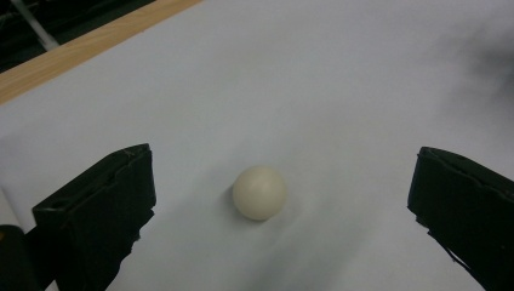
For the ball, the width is 3.9cm.
